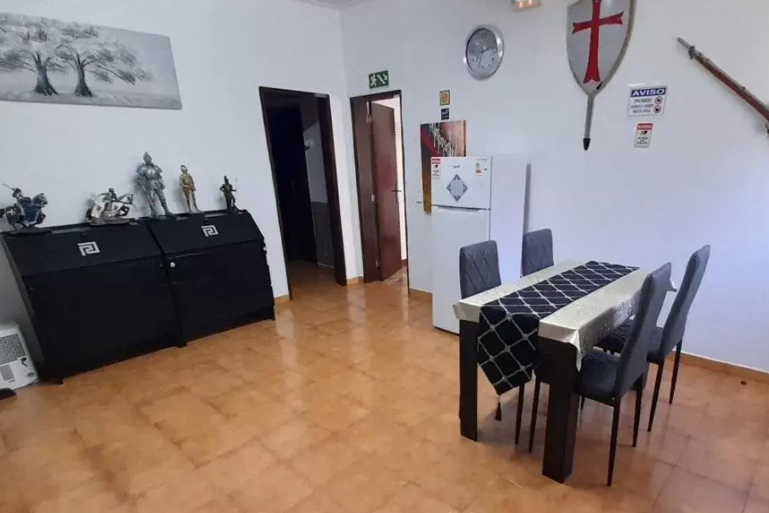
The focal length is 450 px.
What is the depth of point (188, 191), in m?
3.754
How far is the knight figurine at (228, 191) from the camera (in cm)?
401.2
